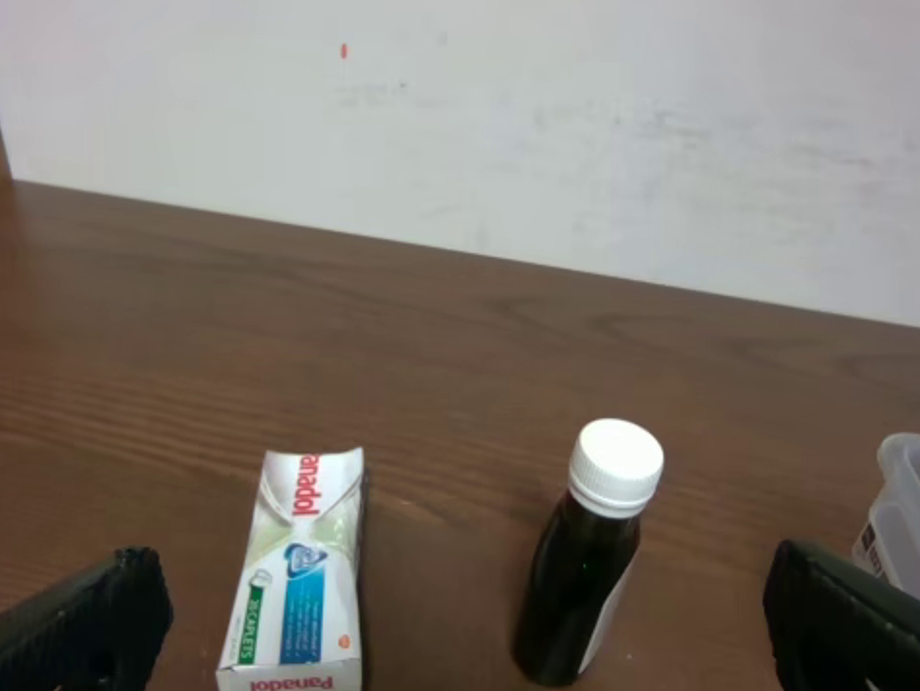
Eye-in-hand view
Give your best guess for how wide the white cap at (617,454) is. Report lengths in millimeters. ~28 mm.
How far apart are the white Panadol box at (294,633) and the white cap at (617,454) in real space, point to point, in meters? ~0.135 m.
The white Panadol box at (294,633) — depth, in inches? ~9.2 in.
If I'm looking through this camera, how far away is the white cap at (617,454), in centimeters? ~21.3 cm.
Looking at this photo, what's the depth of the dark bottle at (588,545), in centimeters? ~22.0 cm.
